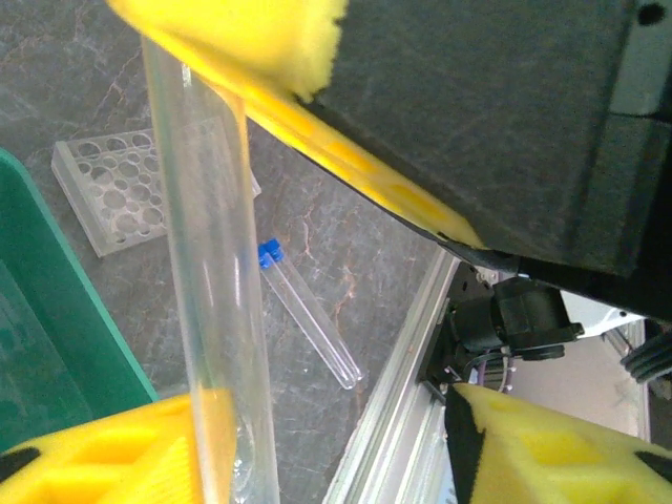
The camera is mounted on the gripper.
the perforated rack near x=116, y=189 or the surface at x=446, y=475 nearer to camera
The perforated rack near x=116, y=189, it seems.
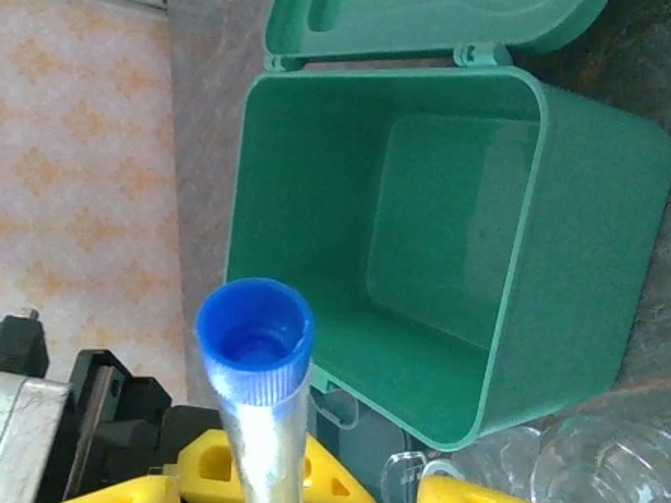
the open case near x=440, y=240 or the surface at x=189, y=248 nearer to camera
The open case near x=440, y=240, it seems.
